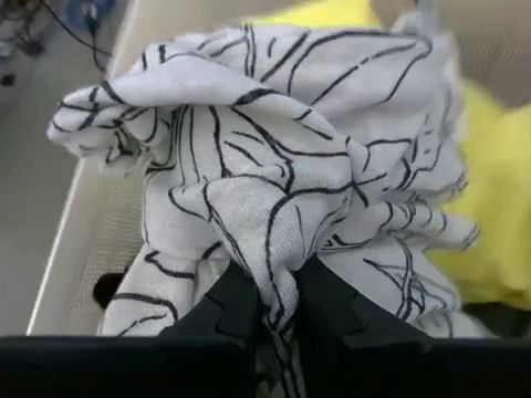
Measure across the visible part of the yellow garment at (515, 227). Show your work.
Actual size ≈ 10.1 cm
Edge pixels: (509, 303), (525, 107)
Size in the image = √((525 - 509)² + (303 - 107)²) = 197 px
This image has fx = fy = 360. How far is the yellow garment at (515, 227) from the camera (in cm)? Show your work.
Distance from the camera = focal length · actual size / size in the image = 360 · 10.1 / 197 = 18.5 cm
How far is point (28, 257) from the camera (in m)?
1.65
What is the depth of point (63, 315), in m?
0.24
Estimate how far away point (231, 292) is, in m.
0.07
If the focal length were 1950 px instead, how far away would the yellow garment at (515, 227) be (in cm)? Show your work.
Distance from the camera = focal length · actual size / size in the image = 1950 · 10.1 / 197 = 100.0 cm
